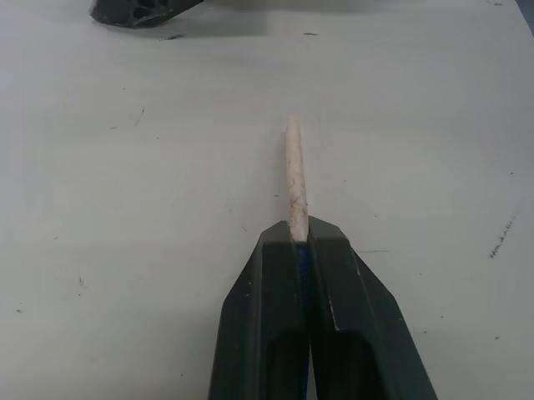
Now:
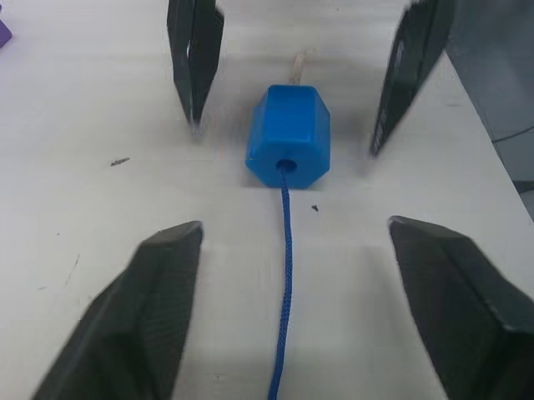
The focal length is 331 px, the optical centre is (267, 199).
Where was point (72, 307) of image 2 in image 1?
[137, 153]
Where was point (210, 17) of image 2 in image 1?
out of view
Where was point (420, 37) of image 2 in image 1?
out of view
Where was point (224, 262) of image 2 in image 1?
[275, 124]
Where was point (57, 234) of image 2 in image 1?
[119, 98]
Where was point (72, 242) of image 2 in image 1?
[132, 105]
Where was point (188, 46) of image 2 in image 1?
out of view
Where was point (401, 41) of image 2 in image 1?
out of view
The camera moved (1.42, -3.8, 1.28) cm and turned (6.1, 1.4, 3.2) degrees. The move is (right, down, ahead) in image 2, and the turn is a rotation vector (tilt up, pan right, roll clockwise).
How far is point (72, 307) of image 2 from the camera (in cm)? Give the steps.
Match in image 1: (137, 153)
Lens distortion: small
Without the rotation = (137, 153) rotated by (-6.1, -1.4, -3.2) degrees = (127, 196)
Disparity in y = 196 - 307 = -111 px
Pixels from centre = 196 - 199 = -3 px
Depth = (focal length × move down - pixels from centre × move ahead) / disparity = (331 × (-3.8) - (-3) × 1.28) / (-111) = (-1257.8 - (-3.84)) / (-111) = -1253.96 / (-111) = 11.3 cm
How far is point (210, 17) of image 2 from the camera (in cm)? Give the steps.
Match in image 1: out of view, so can't triangulate
Depth by eye ≈ 13.1 cm
